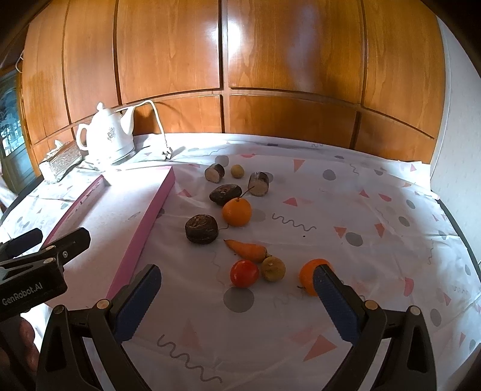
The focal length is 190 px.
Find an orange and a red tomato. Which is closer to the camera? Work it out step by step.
Orange: at (237, 210), depth ≈ 24.5 cm
Red tomato: at (244, 272), depth ≈ 17.5 cm
Comparison: 17.5 < 24.5
Closer to the camera: red tomato
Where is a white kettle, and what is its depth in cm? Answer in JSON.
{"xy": [109, 130], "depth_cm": 38.1}
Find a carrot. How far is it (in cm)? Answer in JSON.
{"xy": [256, 253], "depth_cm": 20.2}
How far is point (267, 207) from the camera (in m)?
0.29
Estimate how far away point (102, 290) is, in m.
0.16
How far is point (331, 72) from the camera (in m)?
0.34
